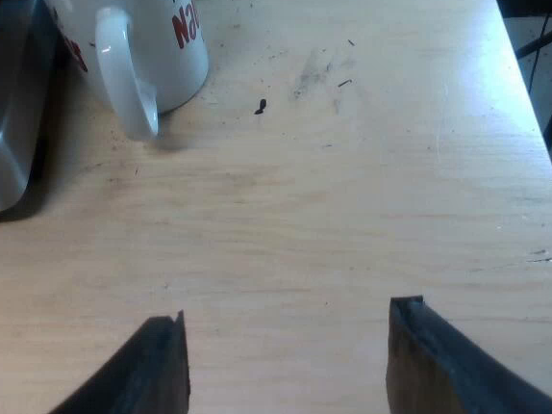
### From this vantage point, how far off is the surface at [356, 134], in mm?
about 353 mm

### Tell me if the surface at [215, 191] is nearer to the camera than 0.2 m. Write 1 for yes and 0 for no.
0

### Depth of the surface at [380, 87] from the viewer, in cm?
about 37.2 cm

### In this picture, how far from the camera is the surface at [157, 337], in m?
about 0.104 m

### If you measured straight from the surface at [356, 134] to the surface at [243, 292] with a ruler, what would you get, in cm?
about 12.0 cm

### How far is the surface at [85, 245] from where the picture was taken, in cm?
about 32.5 cm

